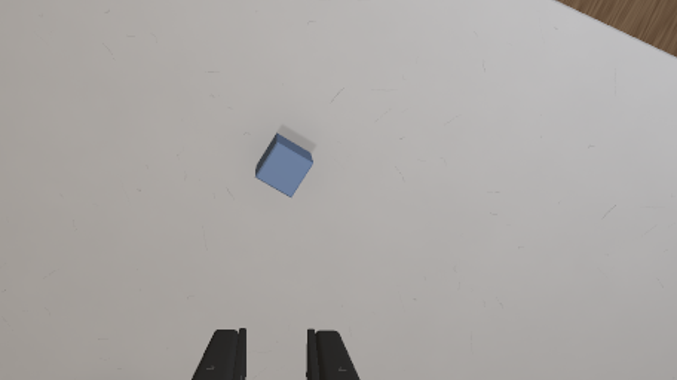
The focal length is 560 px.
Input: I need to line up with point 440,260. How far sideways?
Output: 14 centimeters right, more or less.
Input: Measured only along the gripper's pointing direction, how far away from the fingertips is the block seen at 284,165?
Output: Around 29 centimeters to go.
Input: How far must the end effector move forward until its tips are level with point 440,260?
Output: 32 centimeters in the pointing direction.
